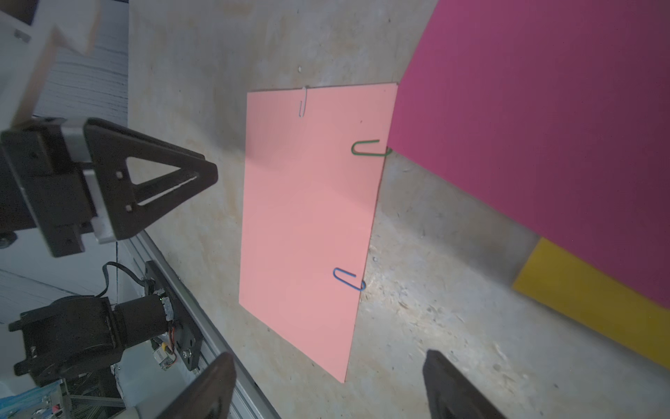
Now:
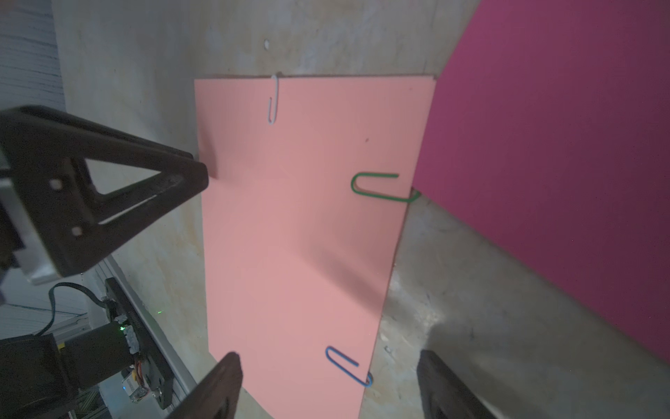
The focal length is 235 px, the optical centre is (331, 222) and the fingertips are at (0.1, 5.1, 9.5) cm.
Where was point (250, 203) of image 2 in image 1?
[282, 173]
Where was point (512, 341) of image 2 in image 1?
[445, 231]
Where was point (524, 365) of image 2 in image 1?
[452, 245]
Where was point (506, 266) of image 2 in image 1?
[439, 186]
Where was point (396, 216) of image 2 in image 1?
[378, 166]
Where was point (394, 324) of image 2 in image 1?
[378, 240]
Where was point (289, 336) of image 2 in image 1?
[305, 268]
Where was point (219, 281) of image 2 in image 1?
[253, 240]
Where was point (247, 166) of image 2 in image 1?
[282, 147]
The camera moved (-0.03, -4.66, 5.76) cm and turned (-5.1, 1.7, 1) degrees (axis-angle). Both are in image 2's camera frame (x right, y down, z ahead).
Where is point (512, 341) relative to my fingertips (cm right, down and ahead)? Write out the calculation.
In image 1: (445, 231)
Lens distortion: small
Without the rotation = (445, 231) rotated by (5.1, -1.7, -1) degrees = (437, 208)
Parallax in y = 208 − 341 = -133 px
Pixels from centre = 208 − 222 = -14 px
Depth = (focal length × move down − pixels from centre × move ahead) / parallax = (235 × (-4.66) − (-14) × 5.76) / (-133) = (-1095.1 − (-80.64)) / (-133) = -1014.46 / (-133) = 7.6 cm
Right of the camera ≈ 5.8 cm
Down from the camera ≈ 3.6 cm
Offset = (right, down, depth) − fingertips = (5.8, 3.6, 7.6) − (0.1, 5.1, 9.5) = (5.7, -1.5, -1.9) cm
Between the fingers? no
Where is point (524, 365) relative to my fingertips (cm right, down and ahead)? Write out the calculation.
In image 1: (452, 245)
Lens distortion: small
Without the rotation = (452, 245) rotated by (5.1, -1.7, -1) degrees = (443, 222)
Parallax in y = 222 − 365 = -143 px
Pixels from centre = 222 − 222 = 0 px
Depth = (focal length × move down − pixels from centre × move ahead) / parallax = (235 × (-4.66) − 0 × 5.76) / (-143) = (-1095.1 − 0) / (-143) = -1095.1 / (-143) = 7.7 cm
Right of the camera ≈ 6.3 cm
Down from the camera ≈ 4.3 cm
Offset = (right, down, depth) − fingertips = (6.3, 4.3, 7.7) − (0.1, 5.1, 9.5) = (6.2, -0.8, -1.8) cm
Between the fingers? no
